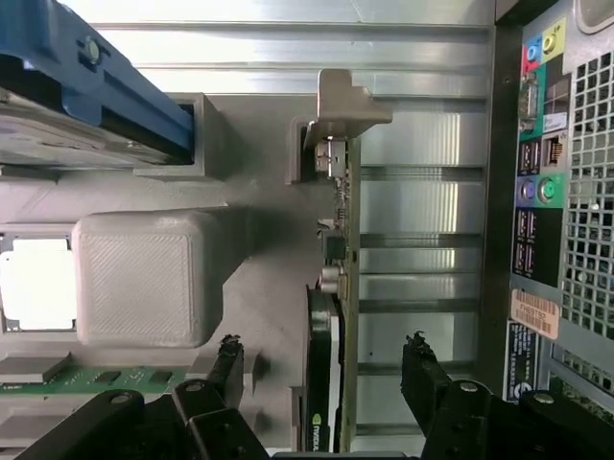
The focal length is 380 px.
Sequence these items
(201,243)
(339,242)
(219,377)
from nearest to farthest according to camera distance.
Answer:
1. (201,243)
2. (219,377)
3. (339,242)

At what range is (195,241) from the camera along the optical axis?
0.253 ft

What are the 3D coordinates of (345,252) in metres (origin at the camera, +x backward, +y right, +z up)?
(-0.144, 0.015, -0.007)

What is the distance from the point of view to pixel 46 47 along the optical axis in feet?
0.230

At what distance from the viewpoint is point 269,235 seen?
21.7 centimetres

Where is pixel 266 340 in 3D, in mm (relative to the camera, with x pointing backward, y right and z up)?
(-223, -24, -63)

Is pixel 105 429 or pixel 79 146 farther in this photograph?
pixel 79 146

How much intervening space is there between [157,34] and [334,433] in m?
0.224

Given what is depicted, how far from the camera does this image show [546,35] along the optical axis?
181 mm

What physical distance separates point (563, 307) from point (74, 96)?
20.0 centimetres

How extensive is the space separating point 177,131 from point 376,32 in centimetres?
13.0

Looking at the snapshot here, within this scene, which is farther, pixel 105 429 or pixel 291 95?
pixel 291 95

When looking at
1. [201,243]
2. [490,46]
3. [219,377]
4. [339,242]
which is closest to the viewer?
[201,243]

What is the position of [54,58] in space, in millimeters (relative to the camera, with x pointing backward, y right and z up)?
(-73, -49, 34)

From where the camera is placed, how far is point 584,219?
15.9 cm

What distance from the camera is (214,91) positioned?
215mm

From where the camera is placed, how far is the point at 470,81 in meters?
0.216

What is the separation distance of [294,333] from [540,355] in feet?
0.468

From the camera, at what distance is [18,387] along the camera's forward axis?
0.195 m

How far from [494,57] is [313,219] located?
0.429ft

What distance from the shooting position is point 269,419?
8.89 inches

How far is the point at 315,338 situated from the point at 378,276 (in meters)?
0.092
